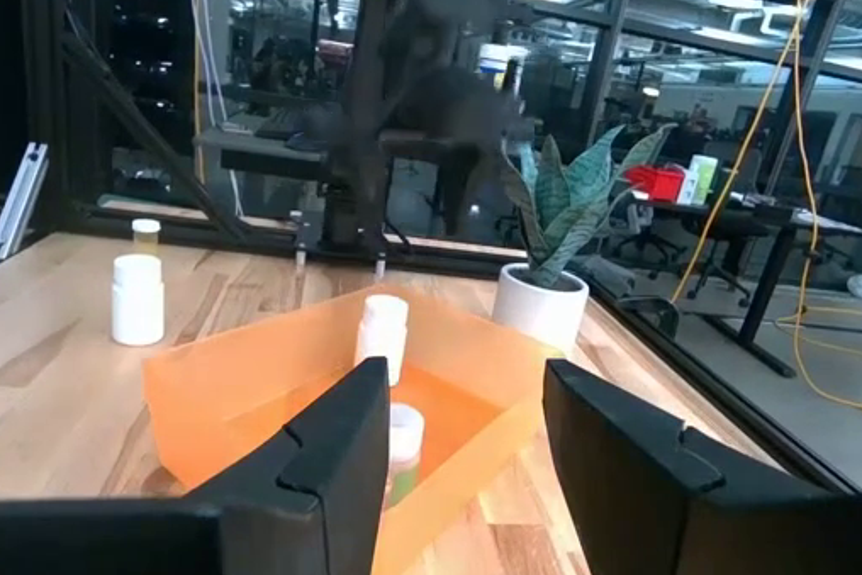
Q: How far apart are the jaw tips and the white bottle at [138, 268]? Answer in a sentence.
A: The straight-line distance between the gripper tips and the white bottle at [138, 268] is 16.3 in.
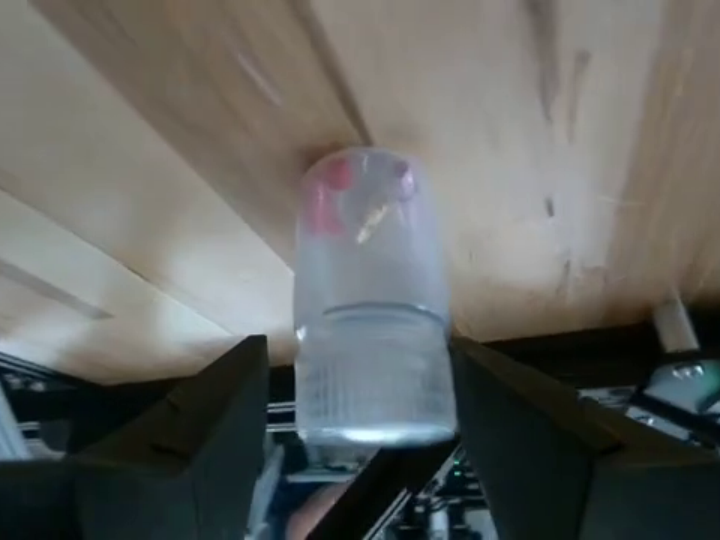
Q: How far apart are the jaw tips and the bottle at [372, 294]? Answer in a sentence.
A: The straight-line distance between the gripper tips and the bottle at [372, 294] is 0.5 in.
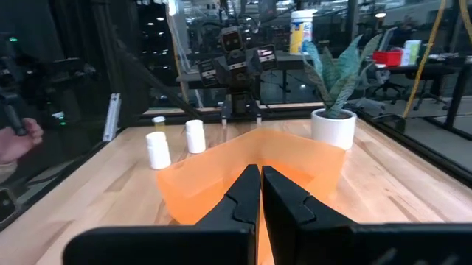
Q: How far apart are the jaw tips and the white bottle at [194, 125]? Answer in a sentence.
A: The straight-line distance between the gripper tips and the white bottle at [194, 125] is 17.3 in.
